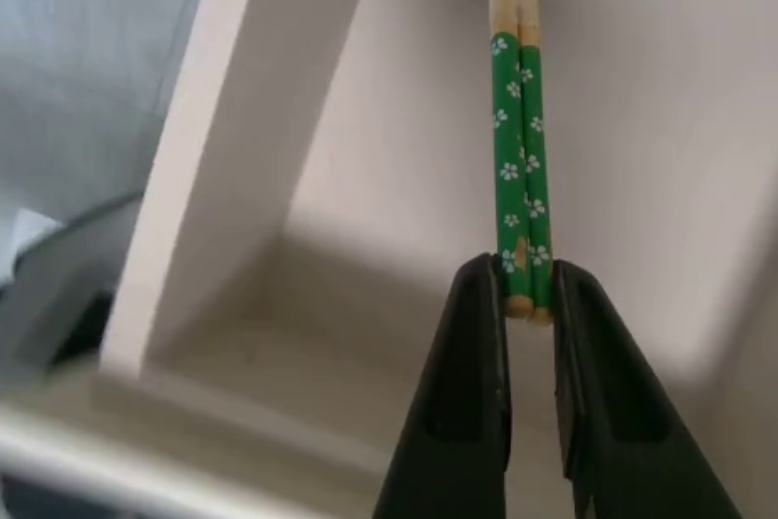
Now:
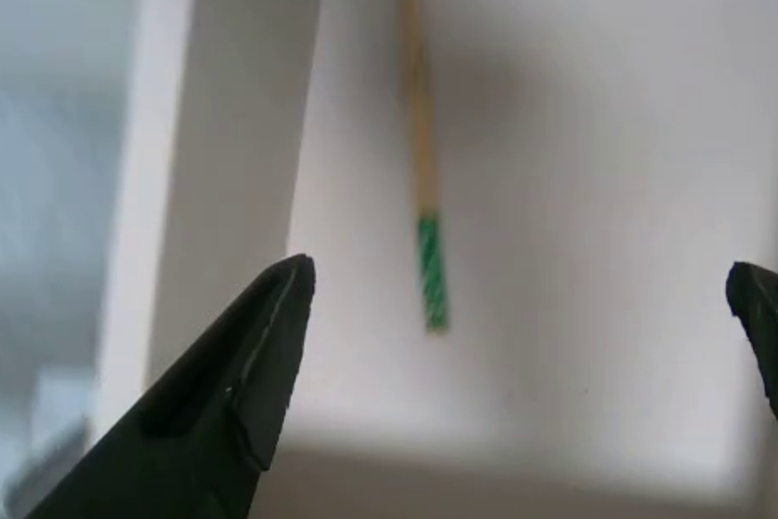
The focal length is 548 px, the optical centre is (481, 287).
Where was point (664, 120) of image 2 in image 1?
[742, 10]
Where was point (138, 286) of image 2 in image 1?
[226, 13]
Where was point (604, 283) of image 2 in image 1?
[639, 159]
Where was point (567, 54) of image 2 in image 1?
out of view
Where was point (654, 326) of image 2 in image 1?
[674, 213]
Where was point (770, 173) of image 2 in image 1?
out of view
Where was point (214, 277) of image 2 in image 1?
[284, 42]
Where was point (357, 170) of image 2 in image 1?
out of view
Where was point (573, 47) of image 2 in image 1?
out of view
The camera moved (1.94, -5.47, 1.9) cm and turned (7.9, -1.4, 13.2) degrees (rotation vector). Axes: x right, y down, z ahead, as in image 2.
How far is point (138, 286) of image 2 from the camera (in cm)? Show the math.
In image 1: (226, 13)
Lens distortion: small
Without the rotation = (226, 13) rotated by (-7.9, 1.4, -13.2) degrees = (210, 162)
Shift in y = 162 - 286 = -124 px
Pixels from centre = 162 - 287 = -125 px
Depth = (focal length * move down - pixels from centre * move ahead) / shift = (548 * (-5.47) - (-125) * 1.9) / (-124) = (-2997.56 - (-237.5)) / (-124) = -2760.06 / (-124) = 22.3 cm
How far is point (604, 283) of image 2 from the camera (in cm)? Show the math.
In image 1: (639, 159)
Lens distortion: small
Without the rotation = (639, 159) rotated by (-7.9, 1.4, -13.2) degrees = (625, 202)
Shift in y = 202 - 283 = -81 px
Pixels from centre = 202 - 287 = -85 px
Depth = (focal length * move down - pixels from centre * move ahead) / shift = (548 * (-5.47) - (-85) * 1.9) / (-81) = (-2997.56 - (-161.5)) / (-81) = -2836.06 / (-81) = 35.0 cm
